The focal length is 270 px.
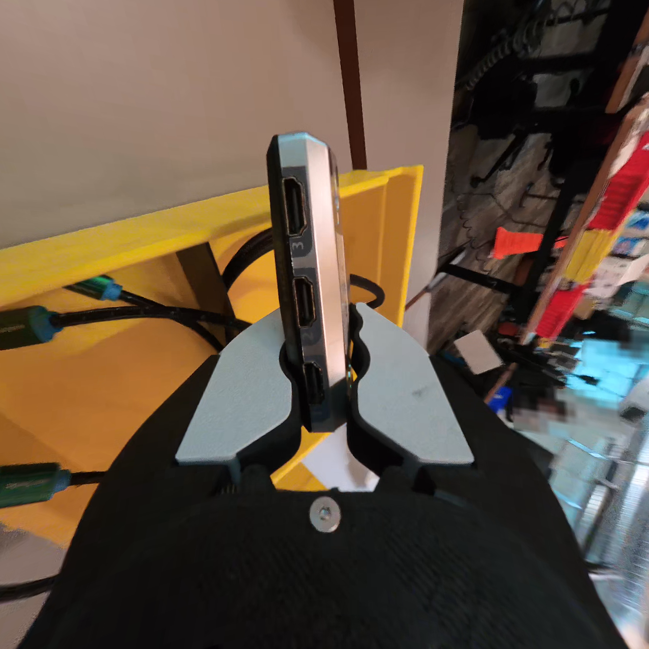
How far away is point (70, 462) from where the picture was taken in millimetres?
209

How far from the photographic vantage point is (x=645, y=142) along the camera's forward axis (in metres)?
1.11

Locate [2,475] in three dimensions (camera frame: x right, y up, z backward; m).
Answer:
(-0.161, -0.076, -0.136)

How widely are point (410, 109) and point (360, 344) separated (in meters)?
0.31

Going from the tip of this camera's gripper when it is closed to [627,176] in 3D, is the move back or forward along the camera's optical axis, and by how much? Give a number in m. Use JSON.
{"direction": "forward", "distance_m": 0.887}

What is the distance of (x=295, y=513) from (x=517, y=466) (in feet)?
0.17

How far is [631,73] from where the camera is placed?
84.5 centimetres

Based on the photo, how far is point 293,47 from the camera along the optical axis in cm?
18.9

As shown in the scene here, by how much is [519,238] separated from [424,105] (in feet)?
9.89

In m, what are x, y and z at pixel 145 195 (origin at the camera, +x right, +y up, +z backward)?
(-0.112, 0.081, -0.171)

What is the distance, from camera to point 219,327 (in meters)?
0.21

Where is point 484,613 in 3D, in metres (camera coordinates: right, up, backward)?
(0.023, -0.042, -0.040)

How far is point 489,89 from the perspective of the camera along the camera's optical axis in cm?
139.9

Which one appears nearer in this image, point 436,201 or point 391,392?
point 391,392

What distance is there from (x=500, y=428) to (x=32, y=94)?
23.2 cm

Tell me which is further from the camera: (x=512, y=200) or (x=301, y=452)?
(x=512, y=200)

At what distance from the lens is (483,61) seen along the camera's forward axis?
1.14 m

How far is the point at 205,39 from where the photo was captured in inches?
6.20

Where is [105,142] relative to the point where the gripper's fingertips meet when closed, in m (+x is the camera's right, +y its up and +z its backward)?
(-0.120, 0.091, -0.004)

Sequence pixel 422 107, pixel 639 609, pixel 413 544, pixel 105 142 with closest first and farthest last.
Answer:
pixel 413 544 → pixel 105 142 → pixel 422 107 → pixel 639 609

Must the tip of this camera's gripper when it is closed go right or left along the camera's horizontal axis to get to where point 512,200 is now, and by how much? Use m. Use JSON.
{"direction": "right", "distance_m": 1.823}

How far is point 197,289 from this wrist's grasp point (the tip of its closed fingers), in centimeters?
10.3

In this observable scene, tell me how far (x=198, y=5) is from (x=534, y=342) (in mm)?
5362

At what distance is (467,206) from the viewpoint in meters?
2.05

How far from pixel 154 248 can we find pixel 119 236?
0.04m

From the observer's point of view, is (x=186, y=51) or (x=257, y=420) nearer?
(x=257, y=420)

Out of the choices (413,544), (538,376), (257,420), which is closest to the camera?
(413,544)
